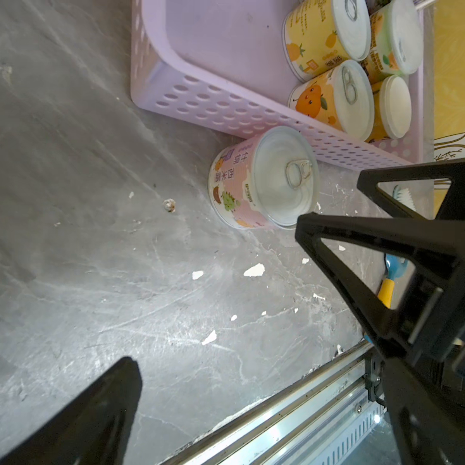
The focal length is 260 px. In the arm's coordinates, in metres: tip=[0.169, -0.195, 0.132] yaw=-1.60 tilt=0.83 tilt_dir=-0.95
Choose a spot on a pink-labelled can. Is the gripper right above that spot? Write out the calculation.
Pink-labelled can: at (262, 185)
Where the gripper would land: (144, 298)
Offset right in the picture ≈ 0.064 m
Offset up in the picture ≈ 0.078 m
Picture right, in the arm's axes = (cos(yaw), sin(yaw)) = (cos(-1.60), sin(-1.60)) = (-0.029, -1.000)
Picture up, in the arm's axes = (-sin(yaw), cos(yaw)) = (1.000, -0.029)
Move = offset right * picture right + offset up * picture up = 0.064 * (-0.029, -1.000) + 0.078 * (1.000, -0.029) = (0.076, -0.066) m
Target = tip + move = (0.169, -0.195) + (0.076, -0.066) = (0.245, -0.261) m
Length of the move = sqrt(0.076^2 + (-0.066)^2) = 0.101 m
Lined up (within 0.02 m)? 0.101 >= 0.02, so no
